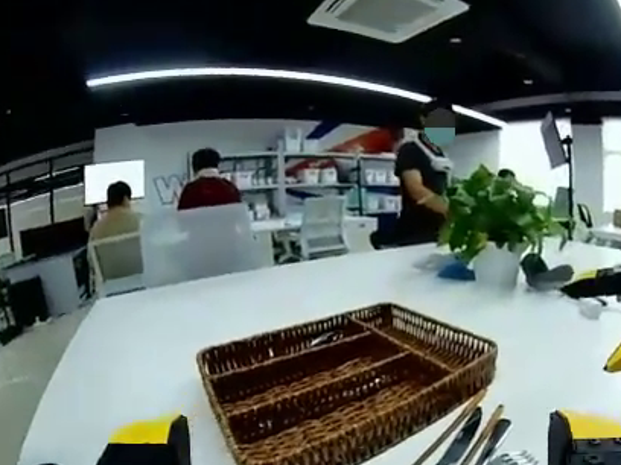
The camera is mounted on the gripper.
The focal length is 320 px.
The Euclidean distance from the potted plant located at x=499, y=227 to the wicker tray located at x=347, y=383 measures 567mm.
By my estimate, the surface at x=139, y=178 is 2744mm from the camera.
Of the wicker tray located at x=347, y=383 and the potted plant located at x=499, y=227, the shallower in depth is the wicker tray.
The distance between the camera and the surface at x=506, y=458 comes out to 209mm.
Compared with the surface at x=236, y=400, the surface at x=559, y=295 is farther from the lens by 278mm.
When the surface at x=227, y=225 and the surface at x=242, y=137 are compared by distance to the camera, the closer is the surface at x=227, y=225.
